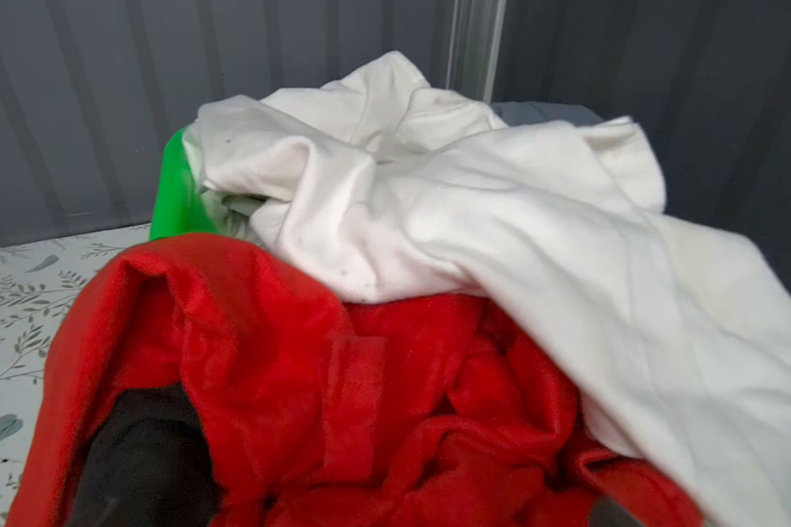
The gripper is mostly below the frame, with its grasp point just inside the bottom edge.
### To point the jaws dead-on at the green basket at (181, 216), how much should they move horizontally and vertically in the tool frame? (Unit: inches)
Go 4.2 inches to the left and 0.8 inches down.

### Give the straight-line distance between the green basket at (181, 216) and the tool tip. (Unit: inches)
Close to 9.3 inches.

